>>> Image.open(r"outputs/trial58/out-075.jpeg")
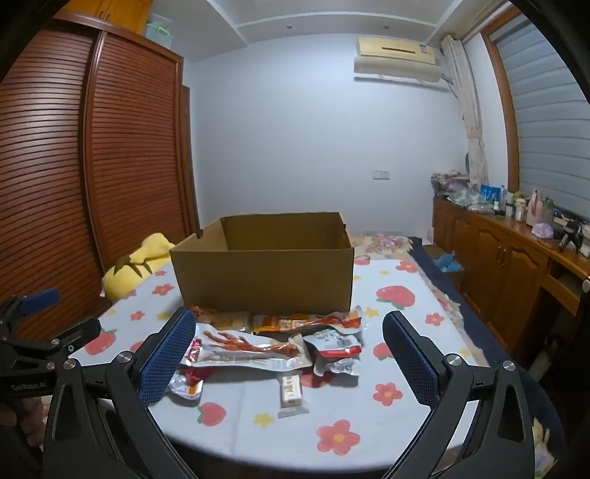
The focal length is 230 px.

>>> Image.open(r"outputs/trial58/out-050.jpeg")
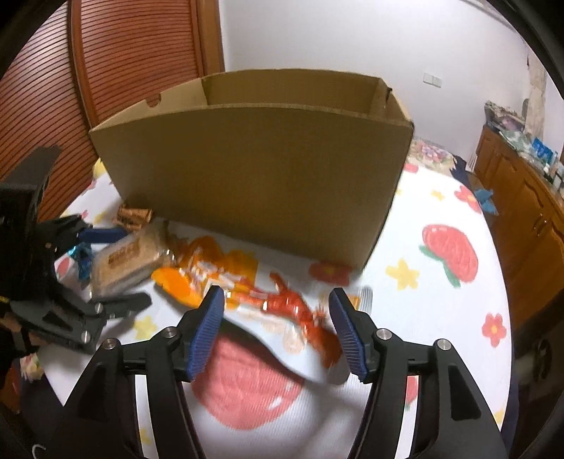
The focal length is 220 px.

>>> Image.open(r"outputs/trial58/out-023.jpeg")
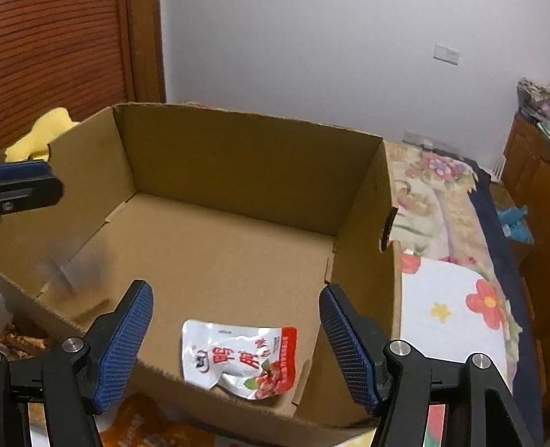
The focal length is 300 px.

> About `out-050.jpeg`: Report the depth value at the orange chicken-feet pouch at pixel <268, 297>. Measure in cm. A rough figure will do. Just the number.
15
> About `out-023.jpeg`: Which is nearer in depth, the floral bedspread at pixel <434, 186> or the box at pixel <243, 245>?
box
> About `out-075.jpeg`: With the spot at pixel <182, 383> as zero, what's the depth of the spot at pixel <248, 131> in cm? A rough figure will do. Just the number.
181
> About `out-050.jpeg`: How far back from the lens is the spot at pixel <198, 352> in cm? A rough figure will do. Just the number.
7
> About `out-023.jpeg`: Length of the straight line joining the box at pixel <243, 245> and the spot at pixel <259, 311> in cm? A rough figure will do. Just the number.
8
